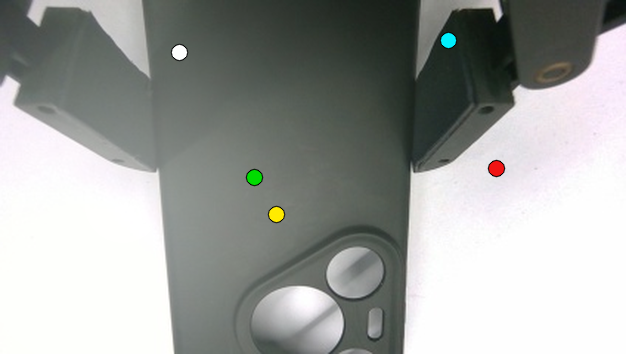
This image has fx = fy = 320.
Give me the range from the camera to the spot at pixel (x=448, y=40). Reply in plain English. In camera coordinates, the spot at pixel (x=448, y=40) has a depth of 65mm.
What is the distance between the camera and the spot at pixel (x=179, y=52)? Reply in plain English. The estimated depth of the spot at pixel (x=179, y=52) from the camera is 83mm.
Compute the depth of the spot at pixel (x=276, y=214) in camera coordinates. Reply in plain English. In camera coordinates, the spot at pixel (x=276, y=214) has a depth of 88mm.
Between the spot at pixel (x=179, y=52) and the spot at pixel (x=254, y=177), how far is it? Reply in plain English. The spot at pixel (x=254, y=177) and the spot at pixel (x=179, y=52) are 38mm apart.
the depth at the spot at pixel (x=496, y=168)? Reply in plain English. From the lens, the spot at pixel (x=496, y=168) is about 105mm away.
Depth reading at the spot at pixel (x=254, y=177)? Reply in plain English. The spot at pixel (x=254, y=177) sits 87mm from the camera.
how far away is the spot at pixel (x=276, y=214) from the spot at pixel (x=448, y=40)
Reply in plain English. Going straight from the spot at pixel (x=448, y=40) to the spot at pixel (x=276, y=214) covers 58mm.
